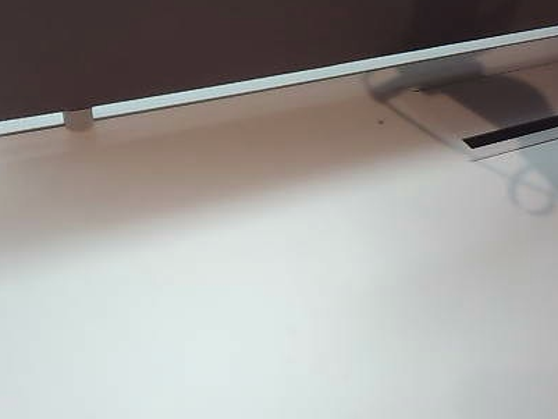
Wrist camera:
Depth to pixel x=249, y=20, please. Answer in inches. Just the number.
Answer: 20.7
How far are pixel x=363, y=178 and pixel x=448, y=148 from each other (inches)? Just the number.
Answer: 3.9
Distance of pixel x=363, y=178 from the lens (inches)? Just the number.
Answer: 21.0
please estimate depth for pixel x=102, y=142
Answer in inches. Just the number.
Answer: 20.3
I'd like the distance from the camera to pixel x=46, y=138. Answer in inches. Just the number.
Answer: 20.0
Pixel x=425, y=216 to pixel x=46, y=138, how far (inches)? Just the number.
Answer: 12.2
What's the length of the vector from pixel x=102, y=142 to pixel x=475, y=61 (inches)? Just the number.
Answer: 16.3
